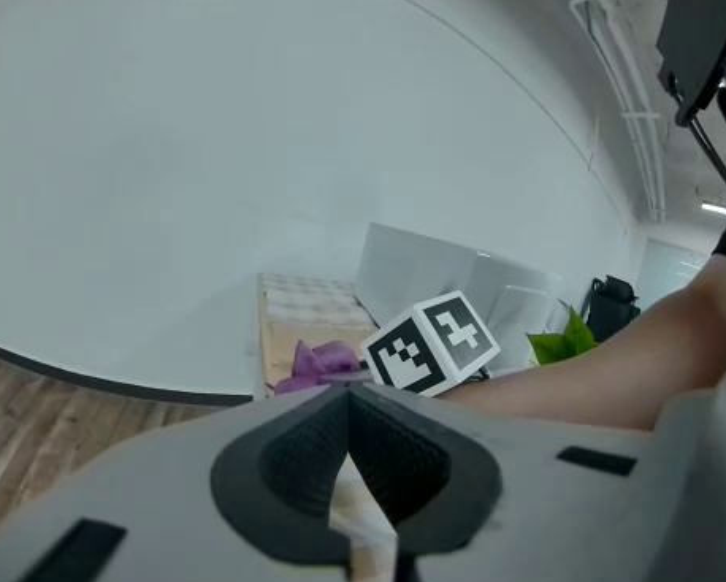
1. Tell me how far into the scene the surface at <194, 298> sits, measured from the camera. Round it.
Approx. 81 centimetres
2. Which of the two, the surface at <449, 332> or the surface at <355, 91>, is further from the camera?
The surface at <355, 91>
3. Could you estimate how far the surface at <236, 219> is from the camera? Round it.
Approx. 78 centimetres
4. Looking at this photo, what's the depth of the surface at <238, 186>? Round it.
Approx. 74 centimetres
